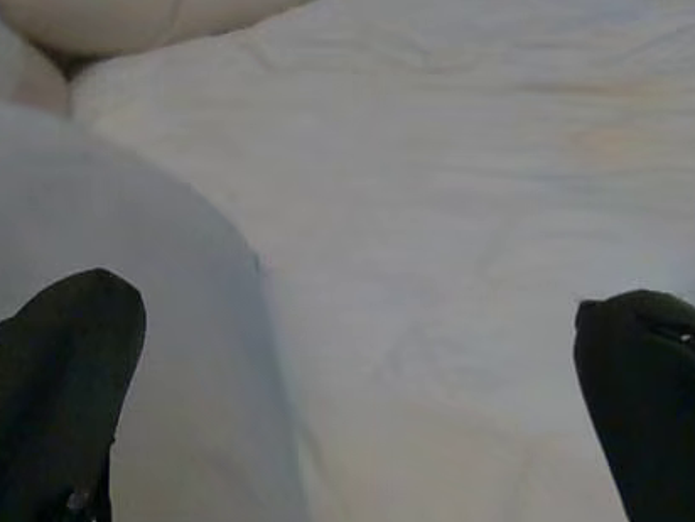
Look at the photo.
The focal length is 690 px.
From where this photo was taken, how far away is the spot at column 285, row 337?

16.8 in.

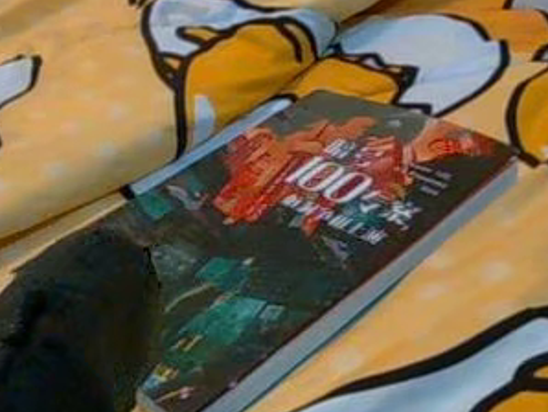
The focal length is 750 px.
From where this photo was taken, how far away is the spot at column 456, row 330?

10.8 in.

